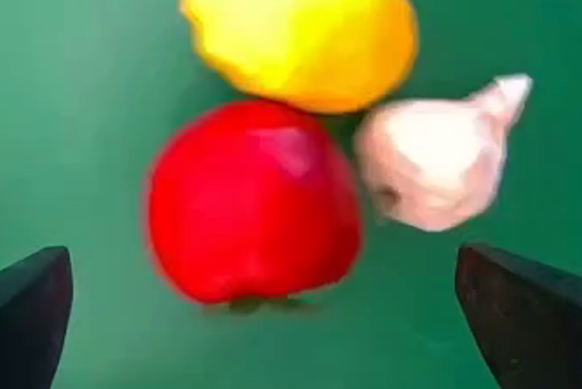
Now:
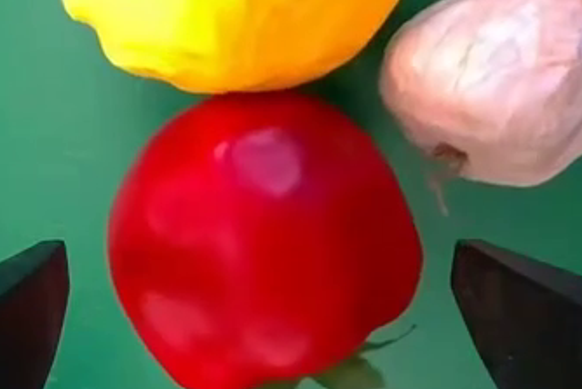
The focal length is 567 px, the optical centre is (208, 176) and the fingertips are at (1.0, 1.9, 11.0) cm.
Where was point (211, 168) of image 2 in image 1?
[253, 144]
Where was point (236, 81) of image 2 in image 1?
[286, 93]
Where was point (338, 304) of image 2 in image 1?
[309, 258]
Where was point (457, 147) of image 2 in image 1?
[396, 189]
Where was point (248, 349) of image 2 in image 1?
[245, 270]
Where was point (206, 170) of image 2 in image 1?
[249, 144]
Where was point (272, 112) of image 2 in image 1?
[303, 121]
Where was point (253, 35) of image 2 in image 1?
[316, 70]
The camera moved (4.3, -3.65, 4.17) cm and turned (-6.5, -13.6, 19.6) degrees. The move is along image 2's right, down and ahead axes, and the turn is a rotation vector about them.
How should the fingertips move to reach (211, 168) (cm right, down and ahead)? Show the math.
In image 1: (253, 144)
Lens distortion: small
Corrected for the turn = (253, 144) rotated by (6.5, 13.6, -19.6) degrees = (367, 39)
Shift in x = 367 - 211 = 156 px
Pixels from centre = 367 - 208 = 159 px
Depth = (focal length × move right - pixels from centre × move ahead) / shift = (567 × 4.3 - 159 × 4.17) / 156 = (2438.1 - 663.03) / 156 = 1775.07 / 156 = 11.4 cm
Right of the camera = (x - centre x) × depth / focal length = (211 - 208) × 11.4 / 567 = 0.1 cm
Down from the camera = (y - centre y) × depth / focal length = (168 - 176) × 11.4 / 567 = -0.2 cm
Offset = (right, down, depth) - fingertips = (0.1, -0.2, 11.4) - (1.0, 1.9, 11.0) = (-0.9, -2.1, 0.4) cm
Is that point where the fingertips would close? no
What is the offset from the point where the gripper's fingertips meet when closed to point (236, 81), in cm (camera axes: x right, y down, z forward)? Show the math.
In image 1: (286, 93)
Lens distortion: small
Corrected for the turn = (286, 93) rotated by (6.5, 13.6, -19.6) degrees = (384, -28)
Shift in x = 384 - 236 = 148 px
Pixels from centre = 384 - 208 = 176 px
Depth = (focal length × move right - pixels from centre × move ahead) / shift = (567 × 4.3 - 176 × 4.17) / 148 = (2438.1 - 733.92) / 148 = 1704.18 / 148 = 11.5 cm
Right of the camera = (x - centre x) × depth / focal length = (236 - 208) × 11.5 / 567 = 0.6 cm
Down from the camera = (y - centre y) × depth / focal length = (81 - 176) × 11.5 / 567 = -1.9 cm
Offset = (right, down, depth) - fingertips = (0.6, -1.9, 11.5) - (1.0, 1.9, 11.0) = (-0.4, -3.8, 0.5) cm
Is that point where the fingertips would close? no
